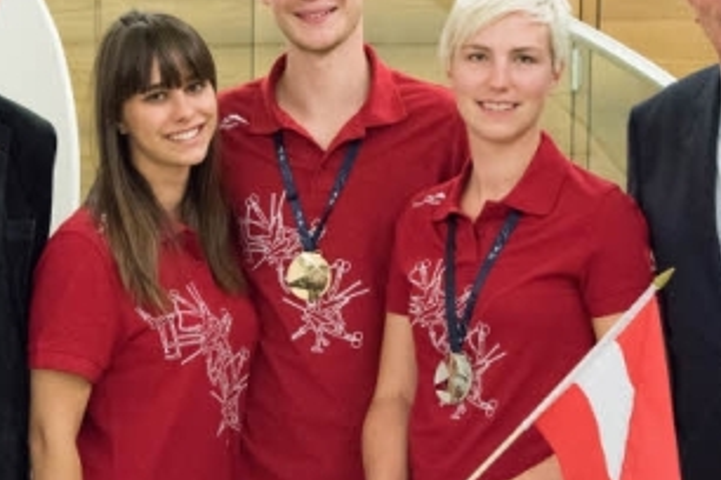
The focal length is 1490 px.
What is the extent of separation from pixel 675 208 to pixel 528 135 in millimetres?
245

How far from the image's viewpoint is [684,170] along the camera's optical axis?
2203 millimetres

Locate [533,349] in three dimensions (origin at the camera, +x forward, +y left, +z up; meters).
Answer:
(2.05, -0.24, -0.15)

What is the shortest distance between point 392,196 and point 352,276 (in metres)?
0.14

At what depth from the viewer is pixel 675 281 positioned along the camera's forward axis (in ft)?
7.07

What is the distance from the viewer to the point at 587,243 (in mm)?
2071

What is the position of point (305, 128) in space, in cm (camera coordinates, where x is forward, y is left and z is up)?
(236, 9, 18)

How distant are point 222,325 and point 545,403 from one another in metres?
0.52

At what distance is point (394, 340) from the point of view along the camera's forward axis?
2184 mm

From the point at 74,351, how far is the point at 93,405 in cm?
12

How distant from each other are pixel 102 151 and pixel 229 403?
1.39 feet

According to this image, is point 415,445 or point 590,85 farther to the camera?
point 590,85

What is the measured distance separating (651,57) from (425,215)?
364cm

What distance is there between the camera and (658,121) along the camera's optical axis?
2.33 metres

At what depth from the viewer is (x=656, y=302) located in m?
2.00

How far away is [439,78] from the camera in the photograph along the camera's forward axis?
3509 millimetres

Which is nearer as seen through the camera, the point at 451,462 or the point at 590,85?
the point at 451,462

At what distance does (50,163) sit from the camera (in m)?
2.41

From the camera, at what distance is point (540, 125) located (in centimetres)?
221

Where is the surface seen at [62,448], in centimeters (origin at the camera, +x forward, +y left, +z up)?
(214, 43, -30)

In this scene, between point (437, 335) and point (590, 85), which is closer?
point (437, 335)
